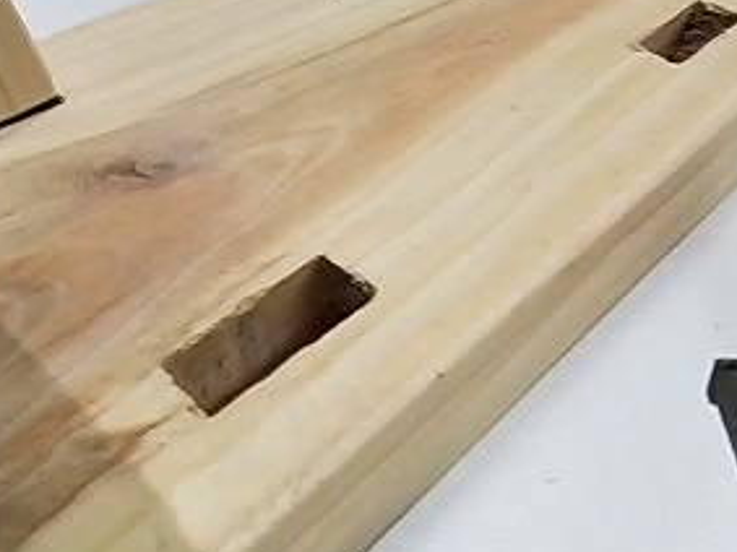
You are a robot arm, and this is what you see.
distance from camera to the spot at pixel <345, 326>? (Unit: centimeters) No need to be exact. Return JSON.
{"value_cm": 13}
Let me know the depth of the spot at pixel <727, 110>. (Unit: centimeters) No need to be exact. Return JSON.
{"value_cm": 17}
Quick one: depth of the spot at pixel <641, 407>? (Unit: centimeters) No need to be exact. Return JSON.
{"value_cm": 15}
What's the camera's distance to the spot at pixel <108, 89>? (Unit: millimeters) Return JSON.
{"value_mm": 180}
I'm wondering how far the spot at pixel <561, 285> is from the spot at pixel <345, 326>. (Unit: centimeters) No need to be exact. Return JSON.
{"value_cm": 4}
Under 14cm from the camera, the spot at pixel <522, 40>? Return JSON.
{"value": false}
